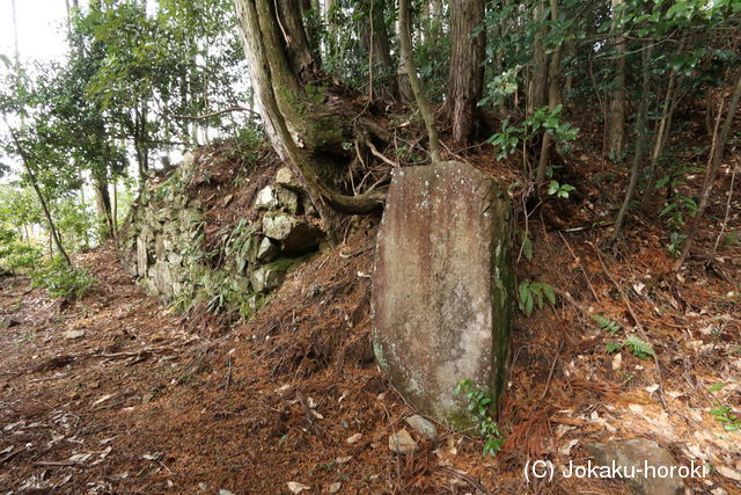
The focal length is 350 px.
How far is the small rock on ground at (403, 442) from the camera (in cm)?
248.0
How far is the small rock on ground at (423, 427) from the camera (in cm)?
259.2
